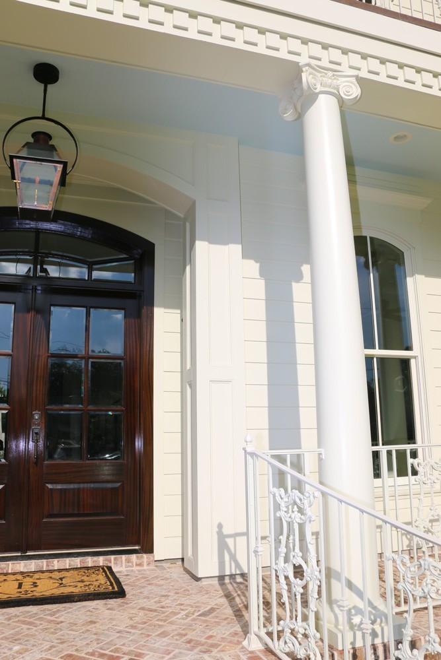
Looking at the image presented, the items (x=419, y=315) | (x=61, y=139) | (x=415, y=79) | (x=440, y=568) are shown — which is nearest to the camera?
(x=440, y=568)

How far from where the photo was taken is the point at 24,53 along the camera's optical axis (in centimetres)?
333

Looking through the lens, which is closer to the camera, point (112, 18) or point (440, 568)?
point (440, 568)

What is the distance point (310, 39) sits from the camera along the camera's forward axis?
9.88 feet

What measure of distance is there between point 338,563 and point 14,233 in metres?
3.53

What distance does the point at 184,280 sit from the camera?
443 cm

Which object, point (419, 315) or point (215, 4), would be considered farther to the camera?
point (419, 315)

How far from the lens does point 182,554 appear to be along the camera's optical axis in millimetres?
4262

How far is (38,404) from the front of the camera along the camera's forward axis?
4.30m

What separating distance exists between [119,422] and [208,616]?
1848 mm

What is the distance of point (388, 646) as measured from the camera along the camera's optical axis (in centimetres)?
256

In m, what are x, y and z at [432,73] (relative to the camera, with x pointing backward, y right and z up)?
(-3.26, 1.30, 1.57)

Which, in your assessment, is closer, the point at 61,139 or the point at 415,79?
the point at 415,79

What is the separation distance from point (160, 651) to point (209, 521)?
1.28 m

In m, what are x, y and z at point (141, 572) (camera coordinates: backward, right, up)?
(-3.99, -0.59, -1.82)

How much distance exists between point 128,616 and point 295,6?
3.56 meters

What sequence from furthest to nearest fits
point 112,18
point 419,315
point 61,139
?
point 419,315 > point 61,139 > point 112,18

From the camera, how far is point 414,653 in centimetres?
190

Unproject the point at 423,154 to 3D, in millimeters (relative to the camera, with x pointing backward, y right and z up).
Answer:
(-4820, 1835, 1587)

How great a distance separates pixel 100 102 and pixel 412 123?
7.22 feet

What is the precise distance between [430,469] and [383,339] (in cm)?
122

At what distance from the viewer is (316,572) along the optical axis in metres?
2.24

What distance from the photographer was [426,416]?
4938mm
